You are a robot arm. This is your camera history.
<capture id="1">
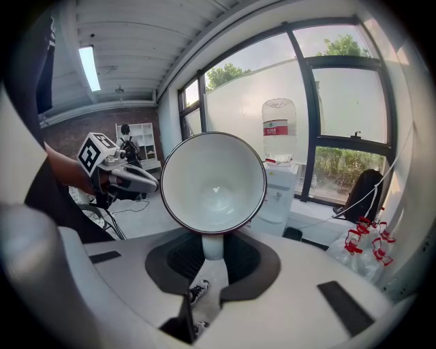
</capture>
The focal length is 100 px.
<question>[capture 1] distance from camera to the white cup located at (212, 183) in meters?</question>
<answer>0.097 meters or so.</answer>
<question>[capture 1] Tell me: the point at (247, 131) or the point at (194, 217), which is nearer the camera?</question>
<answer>Going with the point at (194, 217).</answer>
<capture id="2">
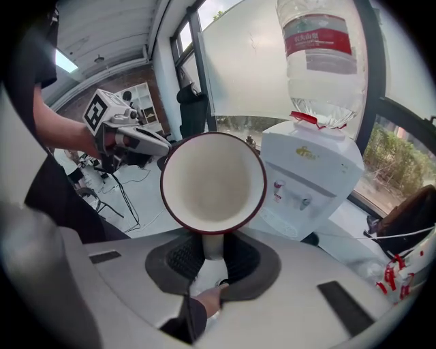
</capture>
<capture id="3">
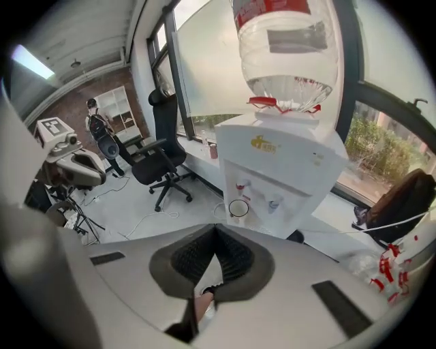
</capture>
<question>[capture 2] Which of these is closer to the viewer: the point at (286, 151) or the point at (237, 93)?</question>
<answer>I'd say the point at (286, 151).</answer>
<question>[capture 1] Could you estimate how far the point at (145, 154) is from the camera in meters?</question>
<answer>Maybe 2.878 meters.</answer>
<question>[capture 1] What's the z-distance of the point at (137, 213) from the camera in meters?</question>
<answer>It's roughly 1.612 meters from the lens.</answer>
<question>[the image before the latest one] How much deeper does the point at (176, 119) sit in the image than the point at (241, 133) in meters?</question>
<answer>0.888 meters more distance.</answer>
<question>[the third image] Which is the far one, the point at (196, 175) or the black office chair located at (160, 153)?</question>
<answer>The point at (196, 175), I'd say.</answer>
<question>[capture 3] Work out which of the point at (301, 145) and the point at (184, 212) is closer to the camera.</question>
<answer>Going with the point at (301, 145).</answer>
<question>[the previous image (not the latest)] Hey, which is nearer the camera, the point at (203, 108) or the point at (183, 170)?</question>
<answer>The point at (183, 170) is nearer.</answer>
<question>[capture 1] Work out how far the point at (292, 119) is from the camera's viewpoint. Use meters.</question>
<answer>It's about 0.550 meters away.</answer>
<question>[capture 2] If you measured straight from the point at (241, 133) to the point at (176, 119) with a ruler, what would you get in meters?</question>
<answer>It comes to 1.714 meters.</answer>
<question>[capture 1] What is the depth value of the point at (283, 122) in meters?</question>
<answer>Depth: 0.563 meters.</answer>
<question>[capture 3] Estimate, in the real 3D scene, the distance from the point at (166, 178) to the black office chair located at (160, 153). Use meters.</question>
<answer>Looks like 0.515 meters.</answer>
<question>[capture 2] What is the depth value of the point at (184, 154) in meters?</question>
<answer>Roughly 0.094 meters from the viewpoint.</answer>
